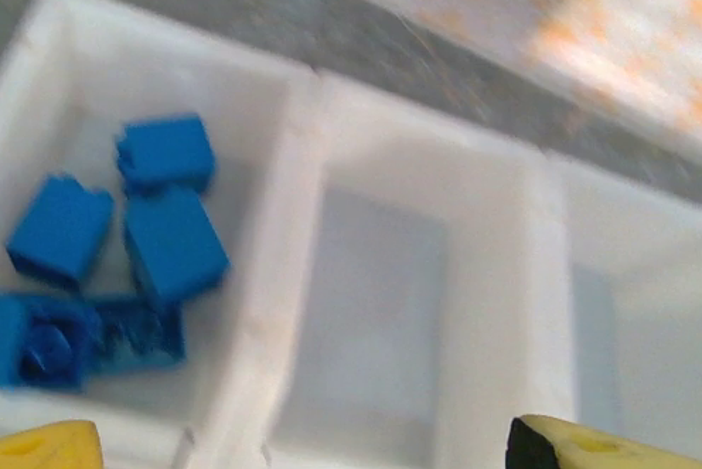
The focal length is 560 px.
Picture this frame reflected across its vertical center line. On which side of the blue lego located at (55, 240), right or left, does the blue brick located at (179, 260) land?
Left

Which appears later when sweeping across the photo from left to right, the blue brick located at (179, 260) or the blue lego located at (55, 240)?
The blue brick

